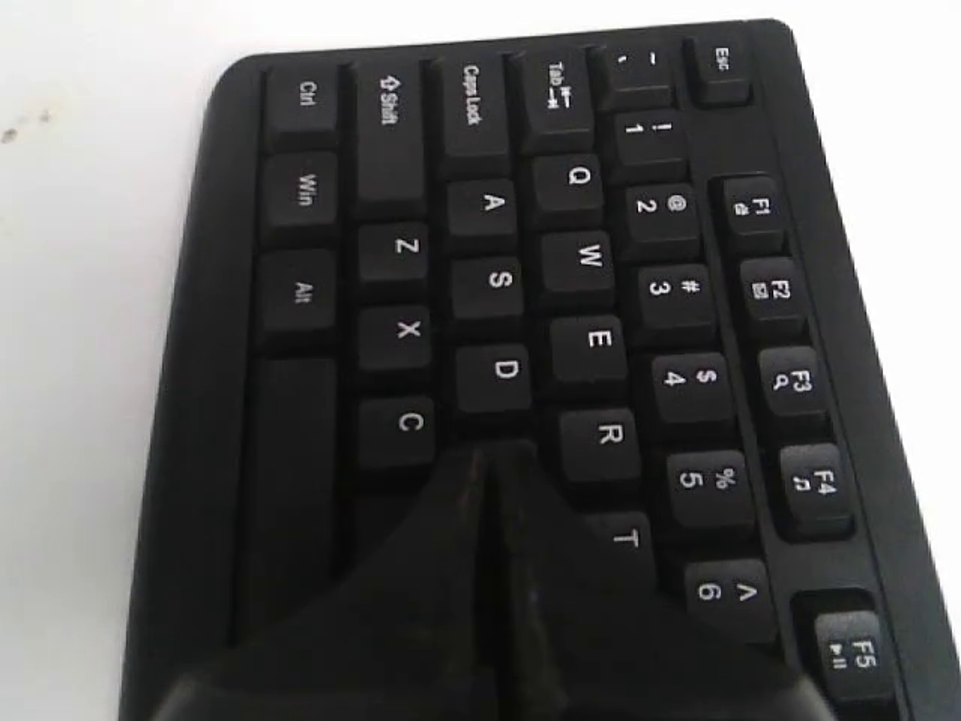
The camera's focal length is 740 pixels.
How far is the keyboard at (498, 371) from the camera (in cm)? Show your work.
Real size ≈ 14.3 cm
Endpoints: (164, 371), (879, 371)
Size in pixels = 879 - 164 = 715 px
Depth = focal length × real size / size in pixels = 740 × 14.3 / 715 = 14.8 cm
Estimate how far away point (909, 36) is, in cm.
19.2
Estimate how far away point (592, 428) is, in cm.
14.0
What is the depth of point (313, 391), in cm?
14.4
